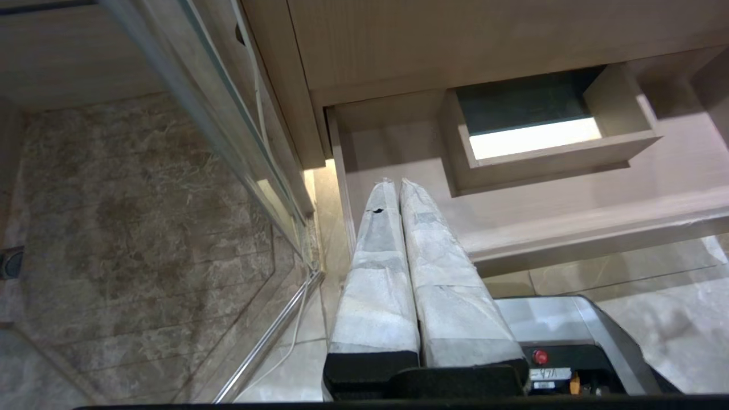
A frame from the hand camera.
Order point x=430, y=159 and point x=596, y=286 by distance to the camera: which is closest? The closer one is point x=430, y=159.
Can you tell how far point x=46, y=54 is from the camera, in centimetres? It's 100.5 centimetres away.
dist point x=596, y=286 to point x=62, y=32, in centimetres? Close to 155.9 centimetres.
